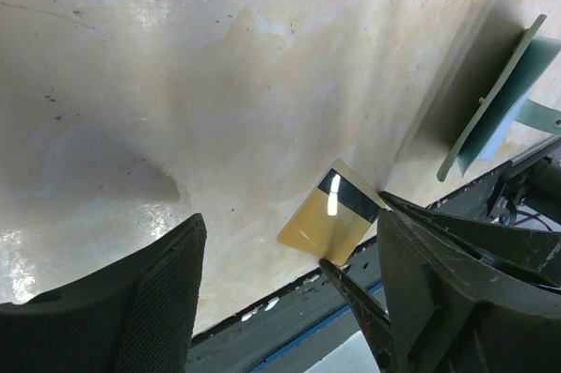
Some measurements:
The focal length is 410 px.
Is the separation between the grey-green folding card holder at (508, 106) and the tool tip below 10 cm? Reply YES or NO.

NO

